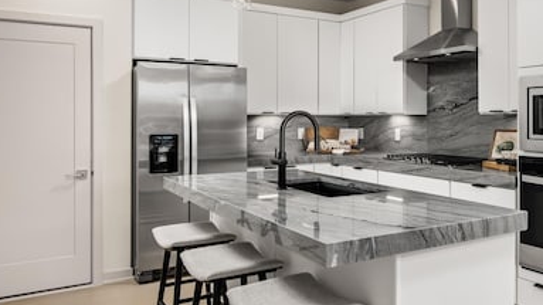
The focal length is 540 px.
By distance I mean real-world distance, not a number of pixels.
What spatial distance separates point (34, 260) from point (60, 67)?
1.50m

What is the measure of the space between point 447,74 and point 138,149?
9.22 feet

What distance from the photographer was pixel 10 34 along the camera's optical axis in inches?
172

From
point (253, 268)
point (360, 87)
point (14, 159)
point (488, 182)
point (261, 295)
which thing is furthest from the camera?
point (360, 87)

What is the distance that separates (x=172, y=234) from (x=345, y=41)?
3.35 metres

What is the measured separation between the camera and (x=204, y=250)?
2.76m

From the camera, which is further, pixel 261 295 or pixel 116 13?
pixel 116 13

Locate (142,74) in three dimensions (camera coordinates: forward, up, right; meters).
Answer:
(4.55, 0.62, -1.01)

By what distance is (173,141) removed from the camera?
15.3 feet

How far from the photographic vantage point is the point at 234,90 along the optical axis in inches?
192

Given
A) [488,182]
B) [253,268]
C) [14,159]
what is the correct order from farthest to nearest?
[14,159] → [488,182] → [253,268]

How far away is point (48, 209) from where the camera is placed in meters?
4.49

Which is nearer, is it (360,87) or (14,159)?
(14,159)

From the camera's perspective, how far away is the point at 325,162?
541 cm

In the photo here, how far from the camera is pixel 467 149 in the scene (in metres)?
4.69

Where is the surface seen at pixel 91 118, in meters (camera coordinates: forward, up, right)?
(4.59, 0.26, -1.41)

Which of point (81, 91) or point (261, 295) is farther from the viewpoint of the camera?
point (81, 91)

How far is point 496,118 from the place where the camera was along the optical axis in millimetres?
4348

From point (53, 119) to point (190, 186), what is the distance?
211cm

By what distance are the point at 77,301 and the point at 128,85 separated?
174cm

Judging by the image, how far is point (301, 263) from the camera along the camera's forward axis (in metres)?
2.46

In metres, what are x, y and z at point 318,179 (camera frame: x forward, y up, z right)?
(3.05, -0.15, 0.27)

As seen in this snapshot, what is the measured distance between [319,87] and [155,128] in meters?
1.93
